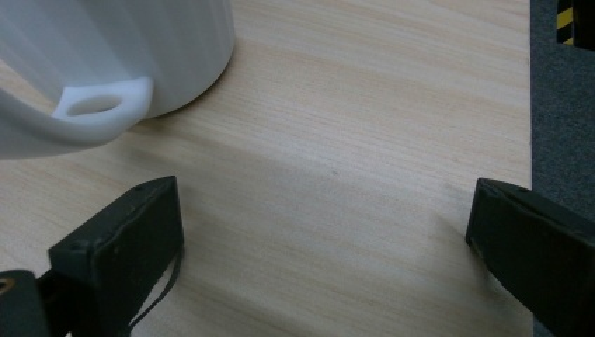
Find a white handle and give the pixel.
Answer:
(97, 106)

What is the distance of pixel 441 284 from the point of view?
0.310ft

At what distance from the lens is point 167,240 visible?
0.08m

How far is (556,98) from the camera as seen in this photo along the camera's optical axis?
838 mm

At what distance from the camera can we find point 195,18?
100 mm

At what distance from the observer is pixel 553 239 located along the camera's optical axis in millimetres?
61

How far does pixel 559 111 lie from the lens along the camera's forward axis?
2.685 feet

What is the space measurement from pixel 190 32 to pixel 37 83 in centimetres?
5.2

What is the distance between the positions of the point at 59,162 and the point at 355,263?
0.12m

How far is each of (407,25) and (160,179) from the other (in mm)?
132

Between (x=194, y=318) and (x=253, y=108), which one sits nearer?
(x=194, y=318)

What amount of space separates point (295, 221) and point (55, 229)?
0.08 meters

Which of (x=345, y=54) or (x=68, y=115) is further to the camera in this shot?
(x=345, y=54)

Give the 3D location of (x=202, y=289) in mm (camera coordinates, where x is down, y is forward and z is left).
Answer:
(38, 94, 29)

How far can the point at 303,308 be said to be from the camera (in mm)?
92

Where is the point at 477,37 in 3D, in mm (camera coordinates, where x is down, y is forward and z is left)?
(-62, 143, -85)

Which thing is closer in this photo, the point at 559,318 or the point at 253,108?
the point at 559,318

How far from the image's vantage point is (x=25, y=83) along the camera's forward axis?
0.13 metres
